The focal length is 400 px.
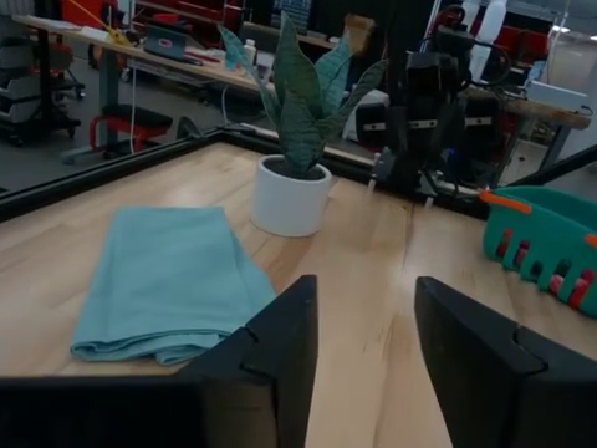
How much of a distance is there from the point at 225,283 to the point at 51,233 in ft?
0.61

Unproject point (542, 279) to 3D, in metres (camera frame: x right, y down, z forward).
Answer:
(0.317, 0.072, 0.495)

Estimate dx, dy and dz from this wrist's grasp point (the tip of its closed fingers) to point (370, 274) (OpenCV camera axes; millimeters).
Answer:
(63, 38, 349)

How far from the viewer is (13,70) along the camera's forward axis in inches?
110.29

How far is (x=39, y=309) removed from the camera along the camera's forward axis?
0.32 meters

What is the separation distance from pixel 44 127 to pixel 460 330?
3652 mm

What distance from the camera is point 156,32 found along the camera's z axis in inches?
85.55

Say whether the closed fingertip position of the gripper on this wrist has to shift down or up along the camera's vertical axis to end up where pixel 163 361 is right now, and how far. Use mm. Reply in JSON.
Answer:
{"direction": "down", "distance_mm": 75}

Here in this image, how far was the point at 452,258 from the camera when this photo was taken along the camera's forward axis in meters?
0.54

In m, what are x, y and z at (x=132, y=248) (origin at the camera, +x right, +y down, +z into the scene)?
(-0.156, 0.023, 0.393)

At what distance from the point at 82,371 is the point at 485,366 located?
27.9cm

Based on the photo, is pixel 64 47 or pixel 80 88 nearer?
pixel 64 47

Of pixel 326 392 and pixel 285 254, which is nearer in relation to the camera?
pixel 326 392

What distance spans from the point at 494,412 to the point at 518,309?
0.45 meters

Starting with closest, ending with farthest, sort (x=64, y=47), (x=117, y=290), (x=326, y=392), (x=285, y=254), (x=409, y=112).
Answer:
(x=326, y=392), (x=117, y=290), (x=285, y=254), (x=409, y=112), (x=64, y=47)

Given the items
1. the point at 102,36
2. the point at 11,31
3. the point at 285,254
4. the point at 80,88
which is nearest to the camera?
the point at 285,254

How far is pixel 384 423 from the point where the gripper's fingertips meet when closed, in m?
0.21

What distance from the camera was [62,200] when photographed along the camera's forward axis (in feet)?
1.55

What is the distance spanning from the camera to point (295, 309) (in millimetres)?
83

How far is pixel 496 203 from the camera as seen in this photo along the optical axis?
20.23 inches

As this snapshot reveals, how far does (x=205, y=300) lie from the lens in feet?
1.13

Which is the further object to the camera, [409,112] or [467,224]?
[467,224]

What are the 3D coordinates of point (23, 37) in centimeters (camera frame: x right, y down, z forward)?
(-181.3, -122.8, 280.5)

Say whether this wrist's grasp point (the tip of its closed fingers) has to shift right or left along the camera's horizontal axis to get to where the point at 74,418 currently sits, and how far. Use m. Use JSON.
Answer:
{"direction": "left", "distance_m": 0.039}

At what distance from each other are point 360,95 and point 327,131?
54 millimetres

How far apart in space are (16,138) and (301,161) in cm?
317.0

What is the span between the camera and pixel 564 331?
42.3cm
